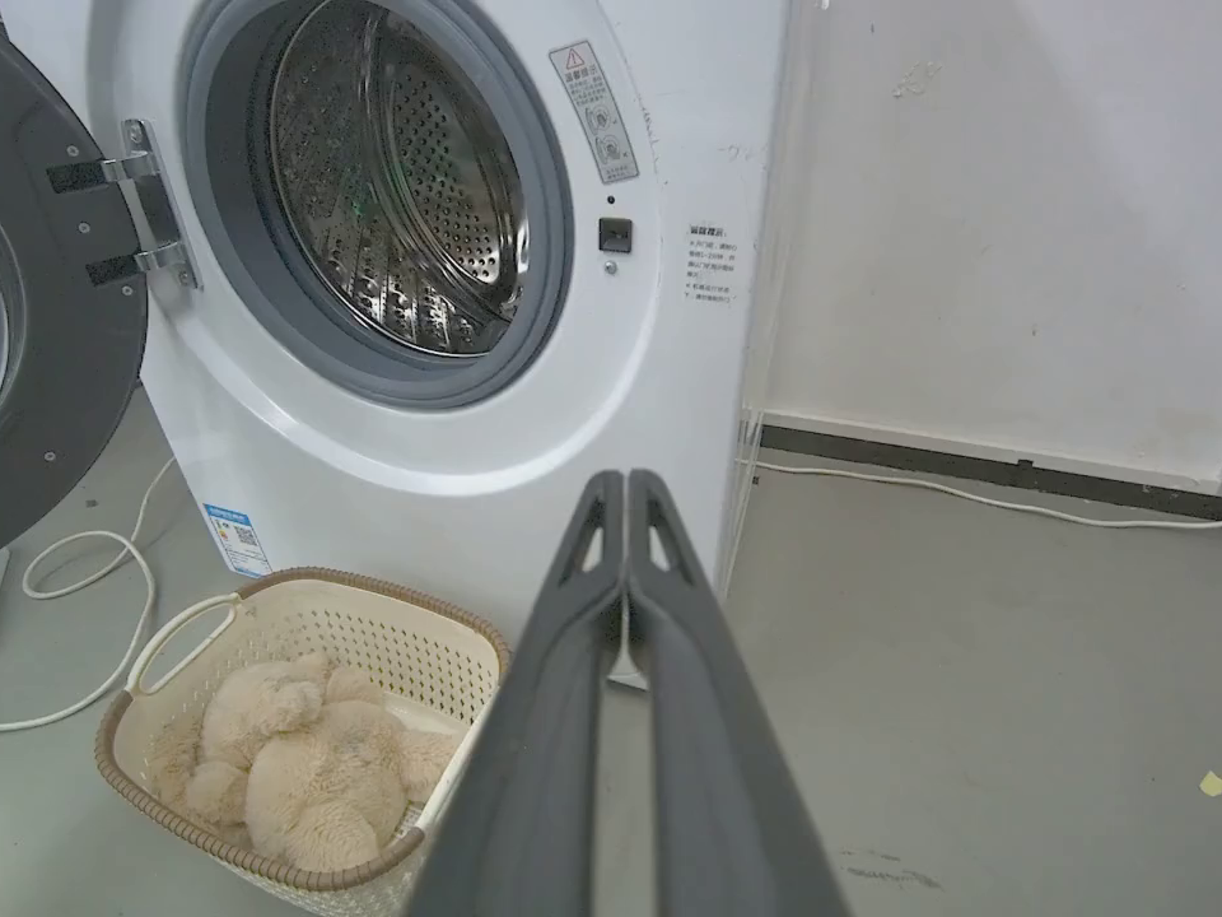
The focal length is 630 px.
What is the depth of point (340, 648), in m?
0.650
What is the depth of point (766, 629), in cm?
75.1
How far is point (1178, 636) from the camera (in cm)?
71.8
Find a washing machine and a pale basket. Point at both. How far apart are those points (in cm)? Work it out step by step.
Washing machine: at (414, 212), depth ≈ 74.4 cm
Pale basket: at (430, 651), depth ≈ 60.9 cm
Offset across the image ≈ 48.4 cm
Depth offset = 74.4 − 60.9 = 13.5 cm
Distance = √(offset across the image² + depth offset²) = √(48.4² + 13.5²) = 50.2 cm
